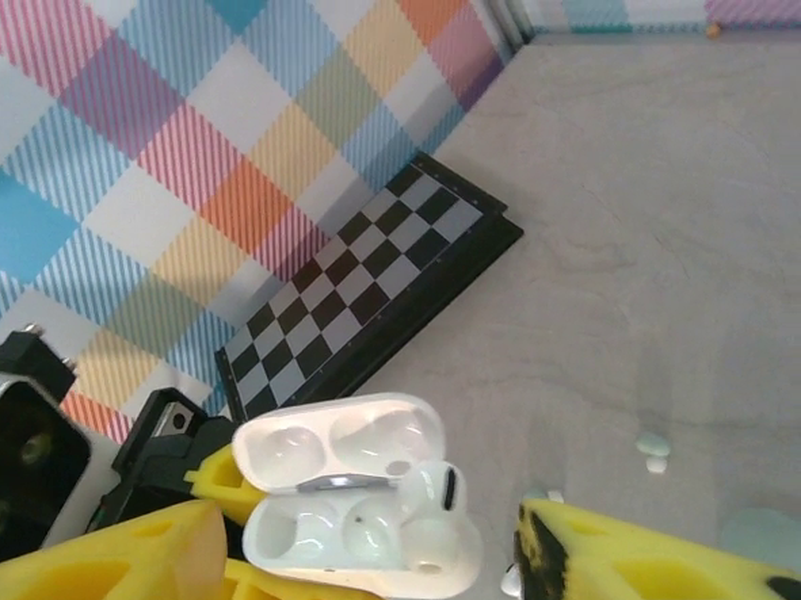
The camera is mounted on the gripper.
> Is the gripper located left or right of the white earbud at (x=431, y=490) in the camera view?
left
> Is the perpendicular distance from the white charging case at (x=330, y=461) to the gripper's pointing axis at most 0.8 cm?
No.
